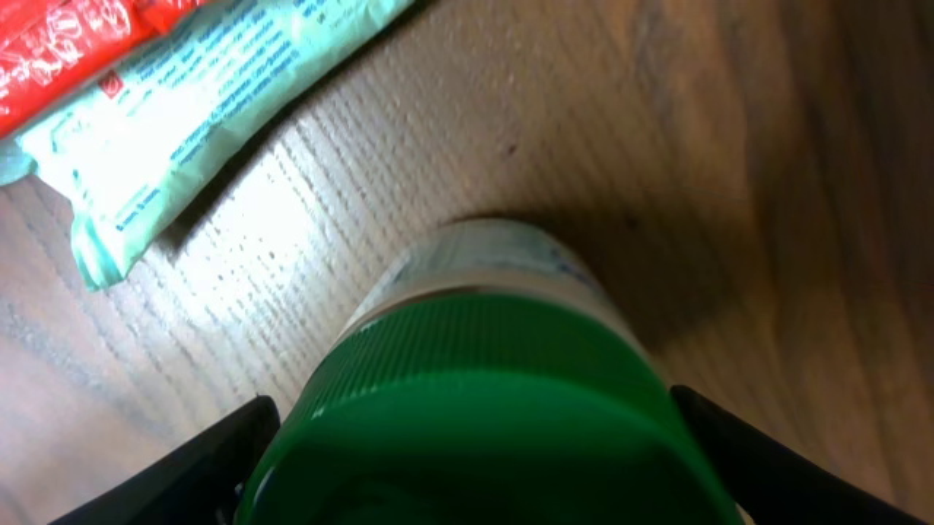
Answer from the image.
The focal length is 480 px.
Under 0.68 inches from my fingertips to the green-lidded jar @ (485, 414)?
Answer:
No.
